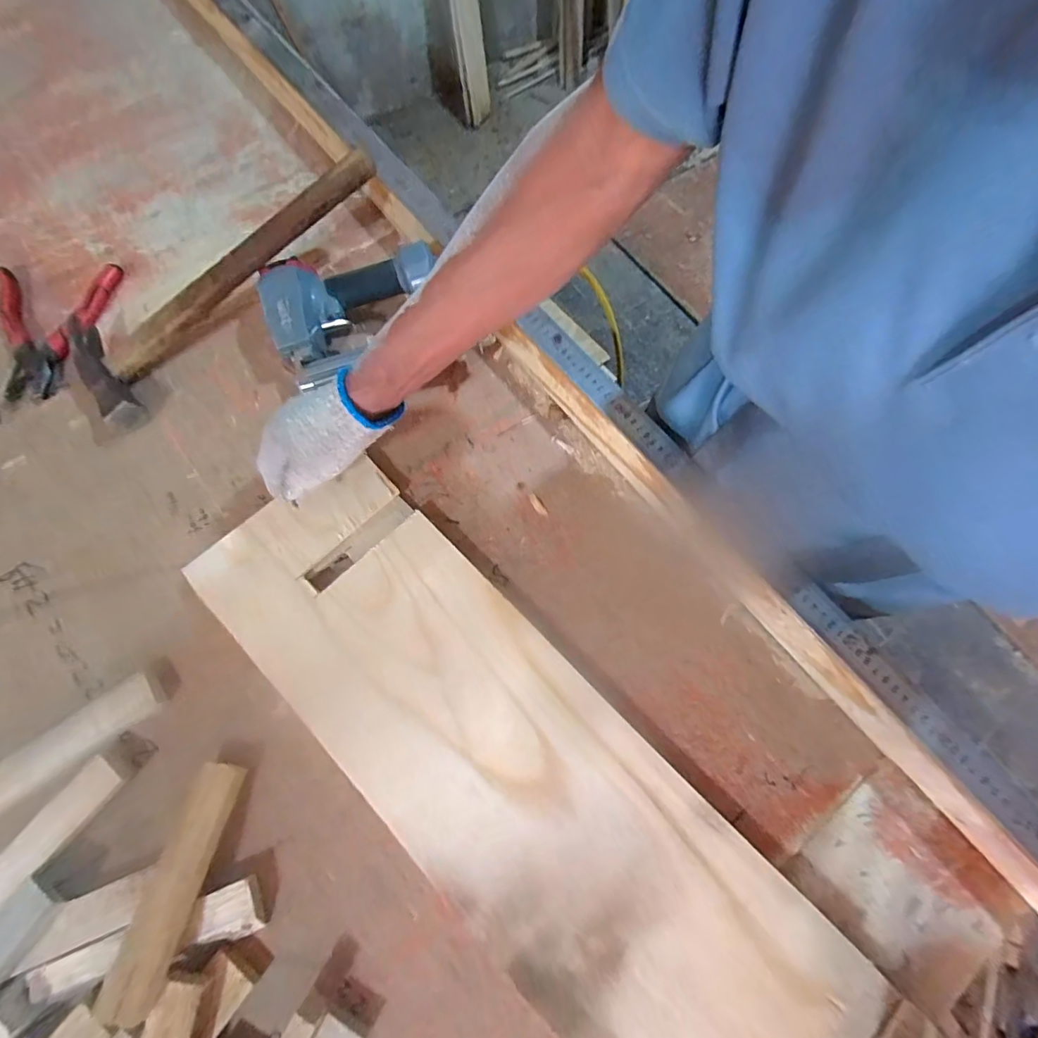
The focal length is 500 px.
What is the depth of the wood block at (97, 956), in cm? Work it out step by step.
Opposite edges: (26, 988), (262, 900)
Real size parallel to the image plane ≈ 19.2 cm
Size in the image = sqrt((262 - 26)^2 + (988 - 900)^2) = 252 px
Distance = focal length * real size / size in the image = 500 * 19.2 / 252 = 38.1 cm
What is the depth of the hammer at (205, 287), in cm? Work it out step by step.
Opposite edges: (71, 357), (375, 172)
Real size parallel to the image plane ≈ 38.3 cm
Size in the image = sqrt((375 - 71)^2 + (357 - 172)^2) = 356 px
Distance = focal length * real size / size in the image = 500 * 38.3 / 356 = 53.8 cm
